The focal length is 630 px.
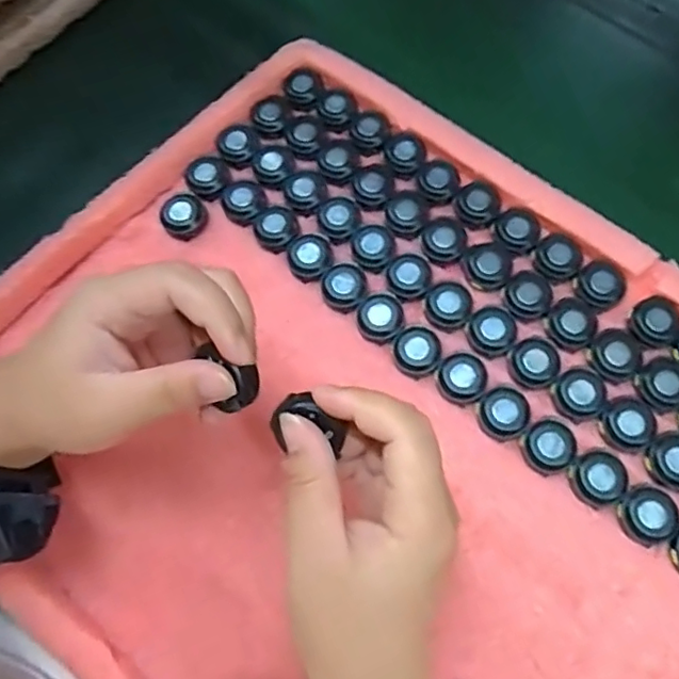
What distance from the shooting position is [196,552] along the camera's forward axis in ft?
1.159

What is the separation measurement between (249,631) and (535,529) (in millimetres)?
160

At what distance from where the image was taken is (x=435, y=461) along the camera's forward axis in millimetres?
235

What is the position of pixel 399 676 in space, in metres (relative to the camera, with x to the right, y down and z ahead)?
(0.023, 0.128, 0.242)

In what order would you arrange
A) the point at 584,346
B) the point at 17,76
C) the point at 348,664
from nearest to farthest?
the point at 348,664
the point at 584,346
the point at 17,76

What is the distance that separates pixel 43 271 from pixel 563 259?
12.78 inches

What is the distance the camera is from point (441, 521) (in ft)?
0.767

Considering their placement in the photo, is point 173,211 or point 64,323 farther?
point 173,211

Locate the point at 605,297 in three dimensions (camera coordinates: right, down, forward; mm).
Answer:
(159, -25, 363)

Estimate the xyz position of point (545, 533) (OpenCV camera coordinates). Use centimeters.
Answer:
(11.1, 10.5, 33.6)

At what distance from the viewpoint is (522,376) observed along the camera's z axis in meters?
0.355

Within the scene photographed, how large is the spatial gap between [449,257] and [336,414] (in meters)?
0.176

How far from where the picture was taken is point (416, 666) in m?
0.243

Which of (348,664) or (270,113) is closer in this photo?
(348,664)

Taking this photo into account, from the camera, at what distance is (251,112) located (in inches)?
17.19

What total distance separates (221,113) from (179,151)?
0.129 ft

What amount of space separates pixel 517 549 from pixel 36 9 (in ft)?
1.682

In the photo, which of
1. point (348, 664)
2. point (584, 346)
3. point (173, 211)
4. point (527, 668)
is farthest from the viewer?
point (173, 211)

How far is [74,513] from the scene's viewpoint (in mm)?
368

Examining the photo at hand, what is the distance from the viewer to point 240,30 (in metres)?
0.525

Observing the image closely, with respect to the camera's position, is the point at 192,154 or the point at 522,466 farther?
the point at 192,154

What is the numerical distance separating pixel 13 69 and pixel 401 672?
0.505 m

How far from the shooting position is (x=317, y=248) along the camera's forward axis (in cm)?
39.2
